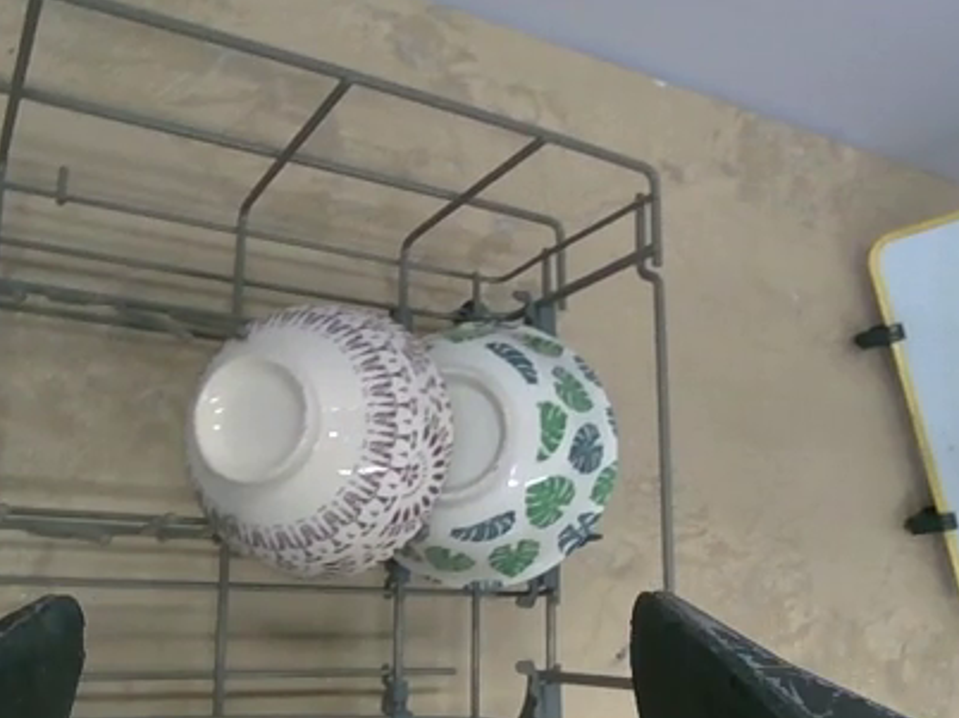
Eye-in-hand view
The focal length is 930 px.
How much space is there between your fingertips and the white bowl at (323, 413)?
18.8 centimeters in a straight line.

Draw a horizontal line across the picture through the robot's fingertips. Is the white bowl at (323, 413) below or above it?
In the picture, the white bowl at (323, 413) is above the robot's fingertips.

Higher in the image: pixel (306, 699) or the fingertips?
The fingertips are higher in the image.

